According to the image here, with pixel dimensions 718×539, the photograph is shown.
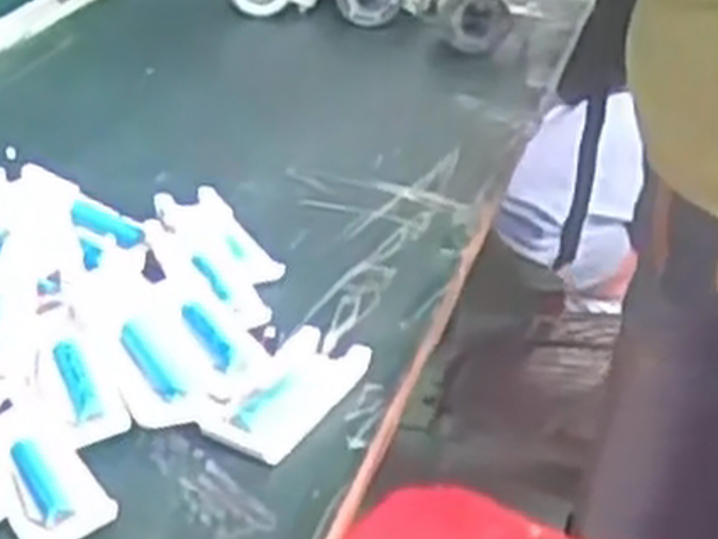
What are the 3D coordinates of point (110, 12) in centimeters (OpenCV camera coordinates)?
(-20.7, -21.4, 109.6)

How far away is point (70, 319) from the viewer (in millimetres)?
650

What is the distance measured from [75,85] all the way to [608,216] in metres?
0.817

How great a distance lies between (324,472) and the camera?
62.2 centimetres

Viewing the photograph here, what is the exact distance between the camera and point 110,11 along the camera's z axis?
110.1 centimetres

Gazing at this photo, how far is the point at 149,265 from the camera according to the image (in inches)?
28.16

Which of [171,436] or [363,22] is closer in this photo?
[171,436]

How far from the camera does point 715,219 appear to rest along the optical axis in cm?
88.0

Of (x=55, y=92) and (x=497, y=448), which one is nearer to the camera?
(x=55, y=92)

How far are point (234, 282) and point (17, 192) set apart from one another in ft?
0.446

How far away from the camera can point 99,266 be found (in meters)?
0.694

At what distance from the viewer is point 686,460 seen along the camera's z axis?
975 millimetres

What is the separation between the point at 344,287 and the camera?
77.4cm

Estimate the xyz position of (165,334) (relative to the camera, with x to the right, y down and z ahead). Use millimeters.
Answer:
(-94, 32, 648)

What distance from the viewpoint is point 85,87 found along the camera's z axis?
3.254 ft

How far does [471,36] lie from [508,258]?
0.602 m

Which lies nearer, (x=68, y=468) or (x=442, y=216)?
(x=68, y=468)

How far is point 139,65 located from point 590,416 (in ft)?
2.125

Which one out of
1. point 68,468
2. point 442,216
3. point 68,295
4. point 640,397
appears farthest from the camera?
point 640,397

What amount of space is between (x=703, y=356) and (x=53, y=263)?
0.460 metres

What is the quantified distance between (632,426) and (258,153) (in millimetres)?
392

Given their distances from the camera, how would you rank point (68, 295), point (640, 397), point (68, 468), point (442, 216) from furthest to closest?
1. point (640, 397)
2. point (442, 216)
3. point (68, 295)
4. point (68, 468)

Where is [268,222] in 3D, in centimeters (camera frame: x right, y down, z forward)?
(-5.6, -2.9, 82.7)
